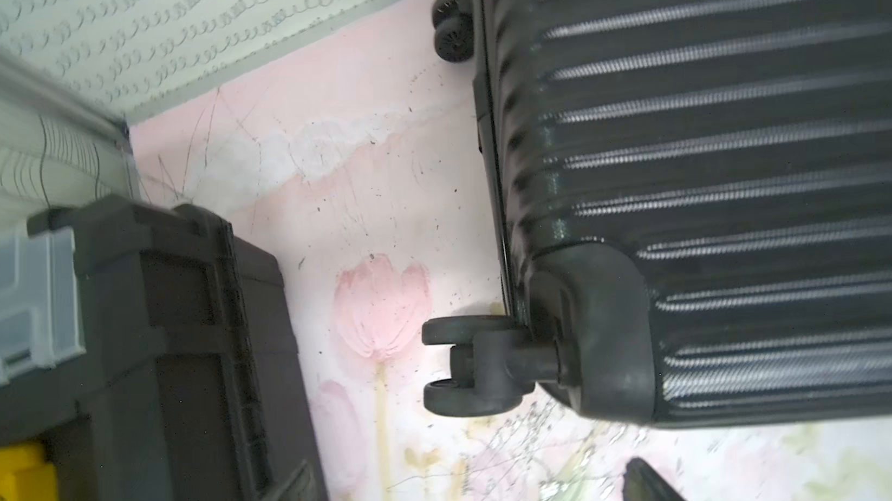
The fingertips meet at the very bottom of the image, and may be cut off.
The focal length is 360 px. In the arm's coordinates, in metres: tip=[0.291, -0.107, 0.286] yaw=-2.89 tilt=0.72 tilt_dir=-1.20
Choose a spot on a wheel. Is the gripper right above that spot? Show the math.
Wheel: pixel (457, 406)
Going straight down, the gripper lands at: (502, 405)
Error right in the image ≈ -0.015 m
Error up in the image ≈ 0.013 m
Image right, in the arm's axes = (cos(yaw), sin(yaw)) = (cos(-2.89), sin(-2.89)) = (-0.969, -0.249)
Image up, in the arm's axes = (-sin(yaw), cos(yaw)) = (0.249, -0.969)
Move = error right × image right + error up × image up = -0.015 × (-0.969, -0.249) + 0.013 × (0.249, -0.969) = (0.018, -0.009) m
Target = tip + move = (0.291, -0.107) + (0.018, -0.009) = (0.309, -0.116) m
Length of the move = √(0.018² + (-0.009)²) = 0.02012 m
Lined up (within 0.02 m)? 0.02012 ≥ 0.02, so no
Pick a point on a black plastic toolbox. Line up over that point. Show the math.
Black plastic toolbox: pixel (157, 417)
Going straight down, the gripper lands at: (502, 405)
Error right in the image ≈ -0.206 m
Error up in the image ≈ 0.005 m (as if seen from straight overhead; perspective puts the point's pixel below the landing spot)
Image right, in the arm's axes = (cos(yaw), sin(yaw)) = (cos(-2.89), sin(-2.89)) = (-0.969, -0.249)
Image up, in the arm's axes = (-sin(yaw), cos(yaw)) = (0.249, -0.969)
Move = error right × image right + error up × image up = -0.206 × (-0.969, -0.249) + 0.005 × (0.249, -0.969) = (0.201, 0.046) m
Target = tip + move = (0.291, -0.107) + (0.201, 0.046) = (0.492, -0.061) m
Length of the move = √(0.201² + 0.046²) = 0.206 m
Lined up to begin with (within 0.02 m)? 0.206 ≥ 0.02, so no
